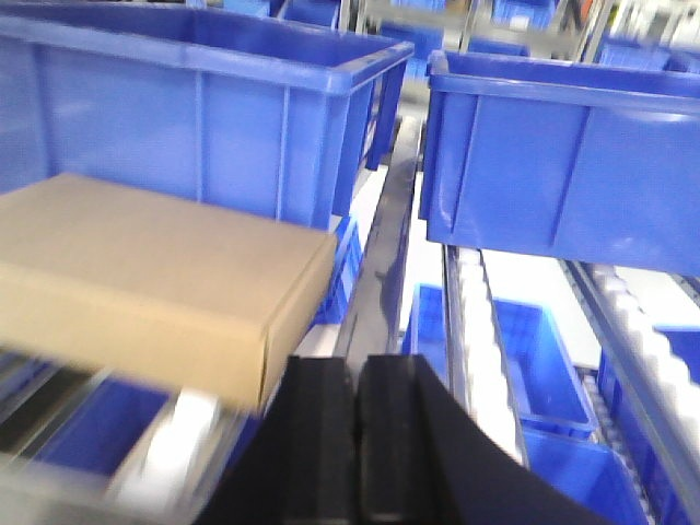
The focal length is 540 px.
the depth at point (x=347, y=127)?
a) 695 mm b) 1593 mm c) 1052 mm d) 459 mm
d)
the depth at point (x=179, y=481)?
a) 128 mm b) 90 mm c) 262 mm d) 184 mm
c)
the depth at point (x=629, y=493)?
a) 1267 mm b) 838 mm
b)
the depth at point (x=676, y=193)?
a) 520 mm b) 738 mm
a)
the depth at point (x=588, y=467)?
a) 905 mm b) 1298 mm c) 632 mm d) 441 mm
a)
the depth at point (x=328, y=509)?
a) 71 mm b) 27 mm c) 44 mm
a)
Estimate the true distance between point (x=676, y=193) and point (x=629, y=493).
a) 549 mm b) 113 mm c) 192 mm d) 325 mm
a)
